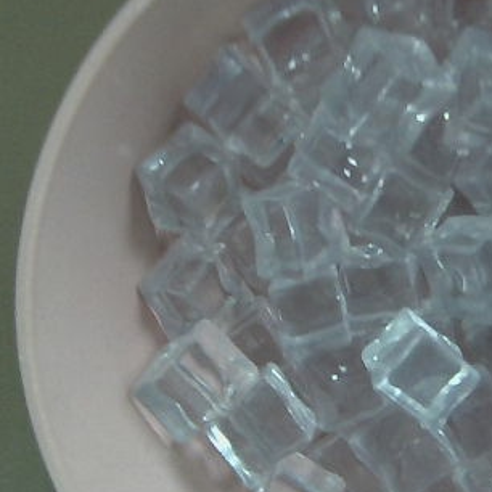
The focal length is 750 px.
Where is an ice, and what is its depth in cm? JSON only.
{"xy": [198, 375], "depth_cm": 20.4}
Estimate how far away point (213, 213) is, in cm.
20.8
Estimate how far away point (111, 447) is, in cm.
19.1
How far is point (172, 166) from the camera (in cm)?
20.3
